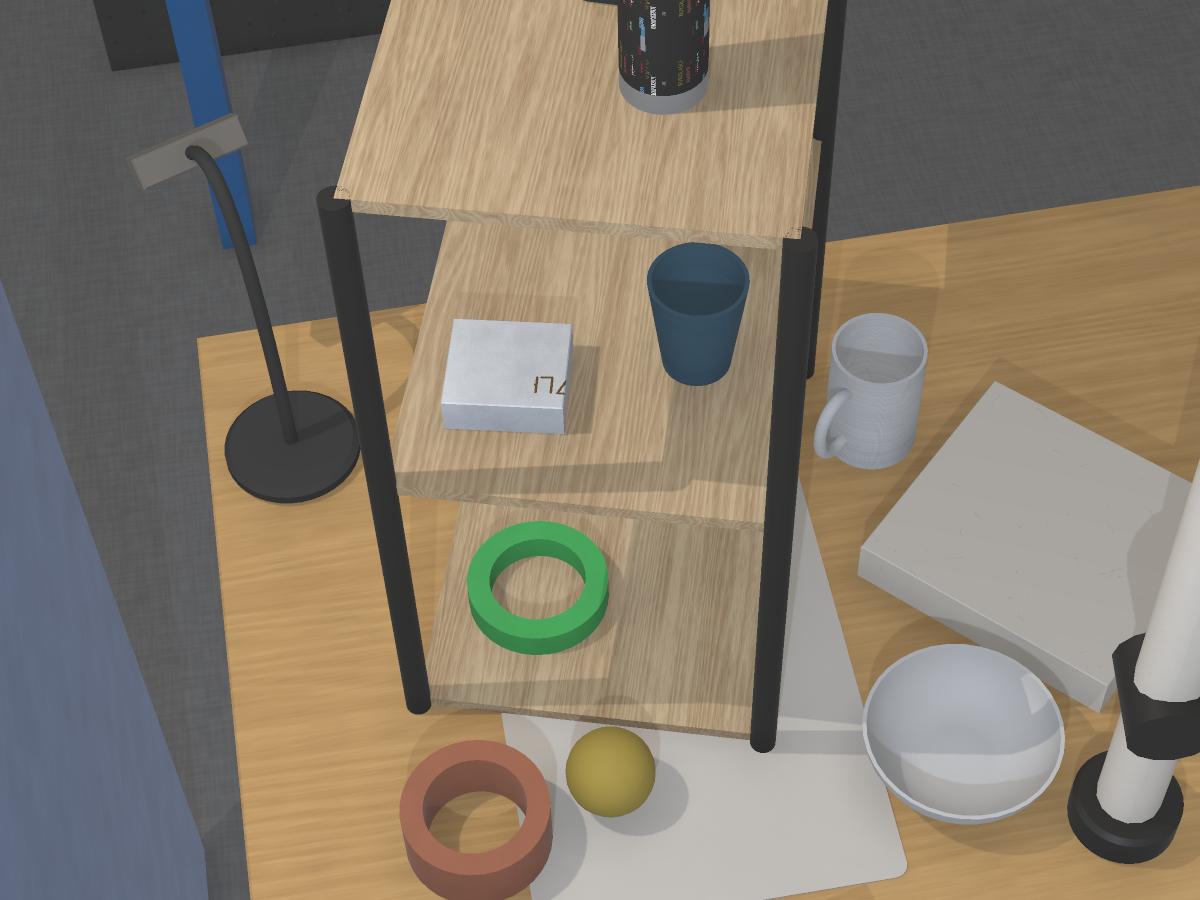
Is point [412, 845] out past 0.76 meters from the camera? Return a boolean.
Answer: True
Is the ball at [610, 771] out past 2.7 meters from the camera? Return a boolean.
Answer: False
Is the bowl at [963, 733] out past 4 meters from the camera? Return a boolean.
Answer: False
Is the box at [1033, 541] out past 2 meters from the camera? Return a boolean.
Answer: False
Is point [400, 454] out past 0.75 meters from the camera? Return a boolean.
Answer: True
Is point [69, 203] out past 7.1 meters from the camera? Return a boolean.
Answer: False
What depth does the camera see point [59, 710] at?
Answer: 1.8 meters
Calculate the distance from the ball at [610, 771] to point [59, 710].
Answer: 0.5 meters
